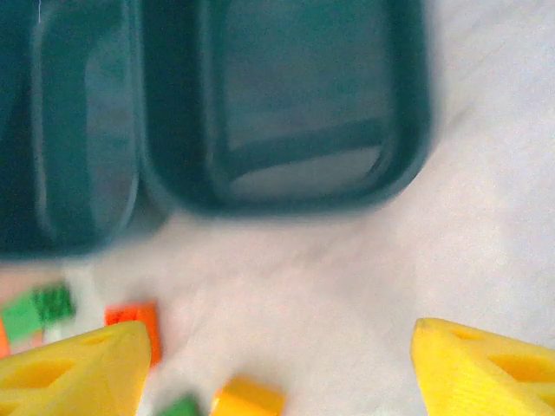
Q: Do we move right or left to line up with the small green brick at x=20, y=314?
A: left
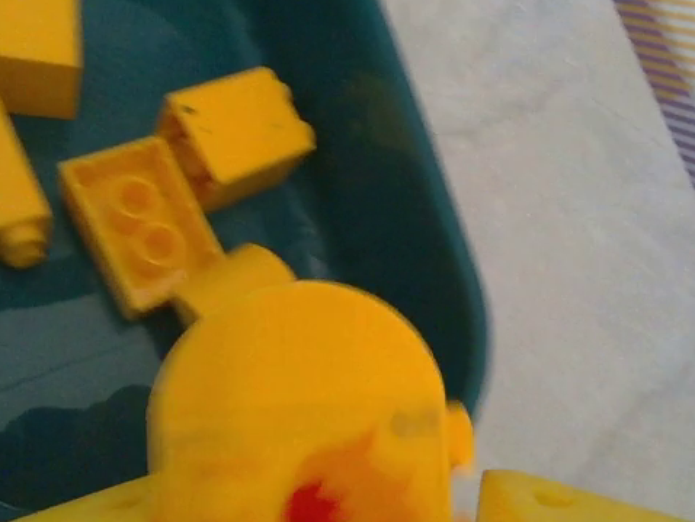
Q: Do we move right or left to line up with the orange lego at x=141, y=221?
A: left
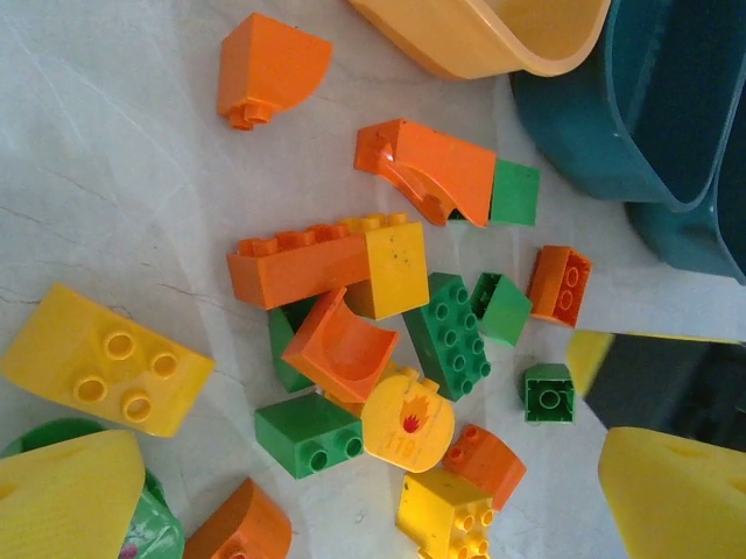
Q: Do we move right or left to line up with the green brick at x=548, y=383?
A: right
